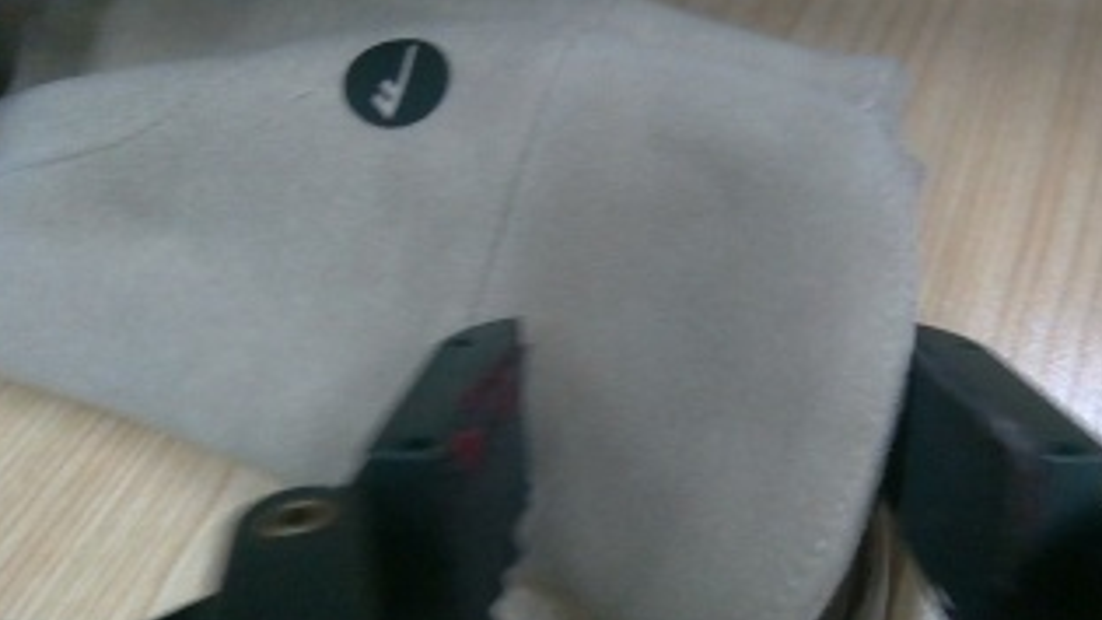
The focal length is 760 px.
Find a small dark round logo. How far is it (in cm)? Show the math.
Position in the image: (400, 71)
Edges: (344, 84), (446, 84)
Span in the image = 446 - 344 = 102 px
True span: about 1.4 cm
Depth = focal length * true span / span in the image = 760 * 1.4 / 102 = 10.4 cm
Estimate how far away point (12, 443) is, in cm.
12.5
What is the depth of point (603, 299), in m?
0.091
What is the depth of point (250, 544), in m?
0.062
